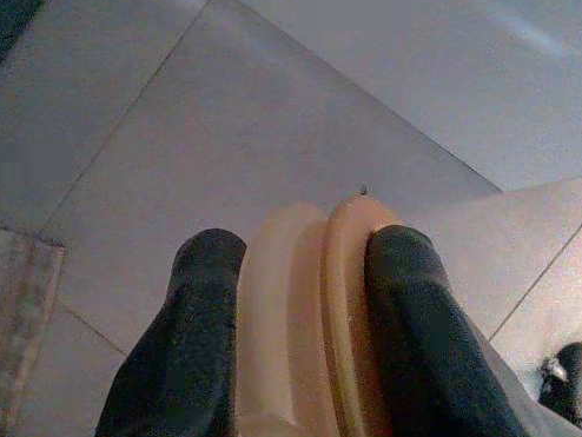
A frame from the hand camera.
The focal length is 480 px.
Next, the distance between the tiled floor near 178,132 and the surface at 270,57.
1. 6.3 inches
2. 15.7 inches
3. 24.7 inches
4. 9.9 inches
1
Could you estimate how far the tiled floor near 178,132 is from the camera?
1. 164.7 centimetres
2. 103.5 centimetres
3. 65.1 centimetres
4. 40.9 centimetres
3
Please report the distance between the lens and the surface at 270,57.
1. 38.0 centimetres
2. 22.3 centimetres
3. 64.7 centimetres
3
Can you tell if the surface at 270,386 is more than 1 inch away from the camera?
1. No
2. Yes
2
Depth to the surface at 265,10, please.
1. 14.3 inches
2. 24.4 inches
2
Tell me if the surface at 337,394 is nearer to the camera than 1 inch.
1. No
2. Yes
1
